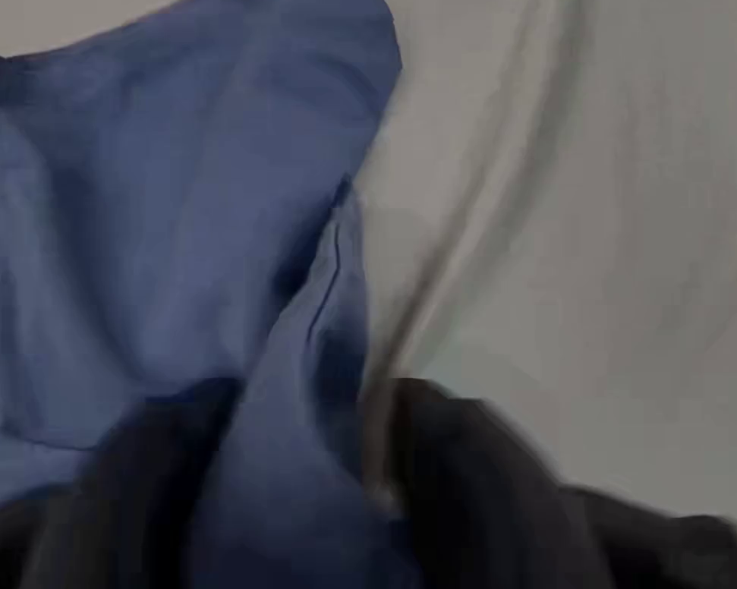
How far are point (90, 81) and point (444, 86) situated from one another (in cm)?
14.1

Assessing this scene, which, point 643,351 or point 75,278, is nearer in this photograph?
point 75,278

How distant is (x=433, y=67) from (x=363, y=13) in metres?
0.036

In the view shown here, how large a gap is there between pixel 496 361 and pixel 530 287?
0.027m

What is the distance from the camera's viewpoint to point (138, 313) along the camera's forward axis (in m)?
0.118

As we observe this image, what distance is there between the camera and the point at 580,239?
143mm

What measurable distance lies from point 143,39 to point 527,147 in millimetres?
160

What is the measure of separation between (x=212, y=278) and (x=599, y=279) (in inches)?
5.03

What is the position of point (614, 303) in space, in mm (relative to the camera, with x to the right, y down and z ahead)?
(86, 6, 138)

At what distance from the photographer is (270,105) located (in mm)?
133

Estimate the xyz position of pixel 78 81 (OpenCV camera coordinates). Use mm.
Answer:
(-114, -80, 129)

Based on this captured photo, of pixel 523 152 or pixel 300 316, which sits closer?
pixel 300 316

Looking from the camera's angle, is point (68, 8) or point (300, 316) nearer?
point (300, 316)

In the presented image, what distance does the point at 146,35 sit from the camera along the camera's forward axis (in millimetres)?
137

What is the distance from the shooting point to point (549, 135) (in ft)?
0.502

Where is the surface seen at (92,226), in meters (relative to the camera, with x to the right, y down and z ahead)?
(-0.091, -0.019, 0.122)

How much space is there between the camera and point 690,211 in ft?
0.504

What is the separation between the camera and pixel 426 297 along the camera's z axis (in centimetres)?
13.0

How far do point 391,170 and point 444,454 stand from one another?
92 mm

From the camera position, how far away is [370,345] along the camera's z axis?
0.124m

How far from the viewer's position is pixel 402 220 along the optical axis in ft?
0.446
